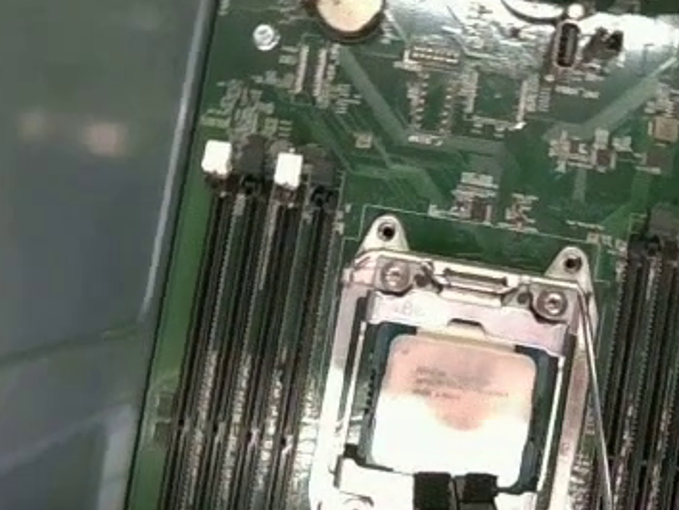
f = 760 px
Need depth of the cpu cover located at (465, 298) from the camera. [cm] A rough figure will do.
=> 22 cm
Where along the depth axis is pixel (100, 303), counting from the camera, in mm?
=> 198 mm
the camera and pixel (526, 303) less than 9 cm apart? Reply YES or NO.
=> NO
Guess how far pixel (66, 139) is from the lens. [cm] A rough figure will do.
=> 16 cm
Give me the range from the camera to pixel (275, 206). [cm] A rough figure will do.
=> 23 cm
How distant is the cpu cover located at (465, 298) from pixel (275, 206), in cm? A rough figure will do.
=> 6 cm
